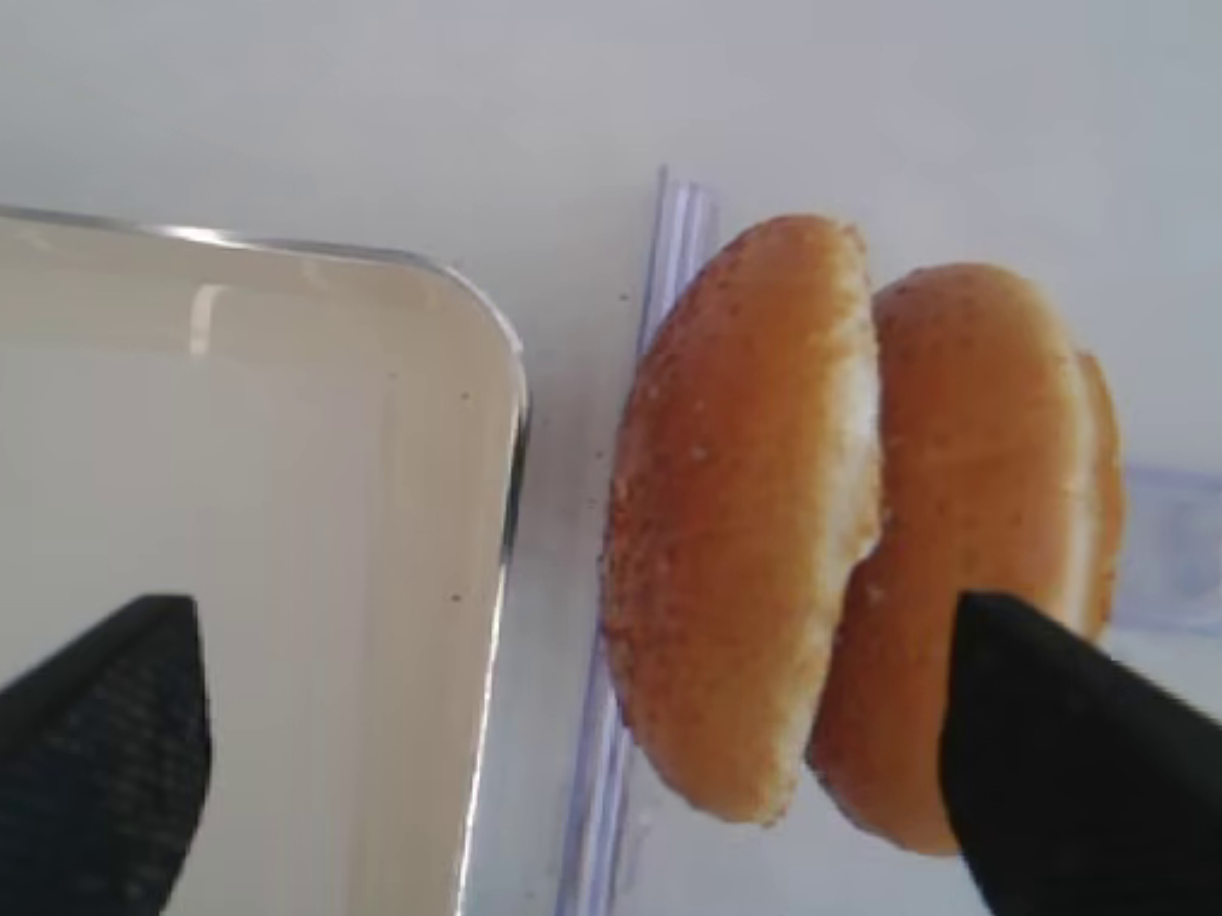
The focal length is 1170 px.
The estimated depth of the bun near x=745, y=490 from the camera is 6 in.
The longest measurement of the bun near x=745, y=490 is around 3 in.
